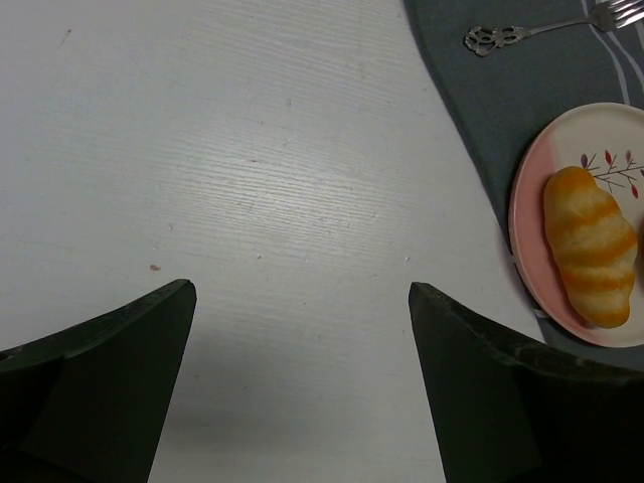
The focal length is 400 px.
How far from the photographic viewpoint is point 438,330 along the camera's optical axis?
0.12 metres

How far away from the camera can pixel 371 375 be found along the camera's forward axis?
0.30m

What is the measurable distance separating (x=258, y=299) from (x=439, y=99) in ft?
0.70

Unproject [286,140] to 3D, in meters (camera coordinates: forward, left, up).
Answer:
(0.292, 0.021, 0.078)

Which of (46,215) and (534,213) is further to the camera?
(534,213)

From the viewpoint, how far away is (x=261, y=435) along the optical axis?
27.8 centimetres

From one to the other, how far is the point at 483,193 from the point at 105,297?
295mm

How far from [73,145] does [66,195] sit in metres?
0.03

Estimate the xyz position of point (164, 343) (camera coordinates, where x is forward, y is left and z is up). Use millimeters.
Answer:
(122, 46, -30)

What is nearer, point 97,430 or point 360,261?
point 97,430

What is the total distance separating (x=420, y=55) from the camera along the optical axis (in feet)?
1.04

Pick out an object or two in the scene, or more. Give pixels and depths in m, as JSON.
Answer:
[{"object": "fork", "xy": [533, 30], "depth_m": 0.337}]

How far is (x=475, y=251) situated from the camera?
320mm

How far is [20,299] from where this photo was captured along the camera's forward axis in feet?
0.82

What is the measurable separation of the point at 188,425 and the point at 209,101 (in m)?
0.23

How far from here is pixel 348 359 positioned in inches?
11.58

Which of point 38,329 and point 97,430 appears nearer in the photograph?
point 97,430

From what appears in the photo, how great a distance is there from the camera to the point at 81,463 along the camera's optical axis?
0.265 ft
